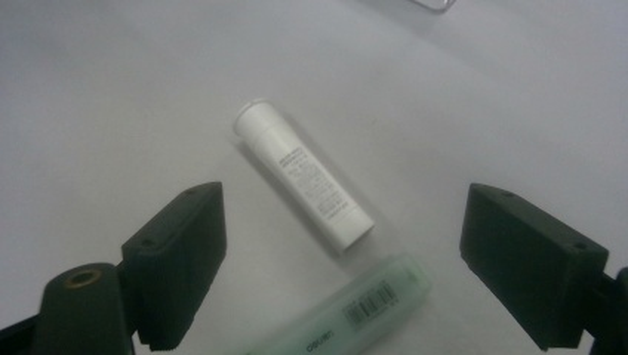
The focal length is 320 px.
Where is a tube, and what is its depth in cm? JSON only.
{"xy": [304, 173], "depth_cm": 15.4}
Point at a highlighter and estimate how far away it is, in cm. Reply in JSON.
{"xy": [356, 306], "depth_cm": 13.5}
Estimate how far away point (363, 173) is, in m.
0.18
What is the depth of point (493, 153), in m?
0.18
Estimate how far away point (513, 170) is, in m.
0.17
